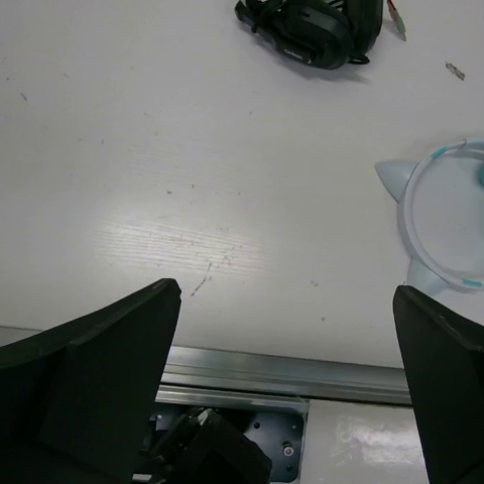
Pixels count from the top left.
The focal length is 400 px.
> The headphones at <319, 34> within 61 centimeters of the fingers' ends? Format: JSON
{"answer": true}
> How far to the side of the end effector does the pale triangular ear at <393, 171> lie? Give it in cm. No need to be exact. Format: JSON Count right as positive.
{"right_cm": 12}
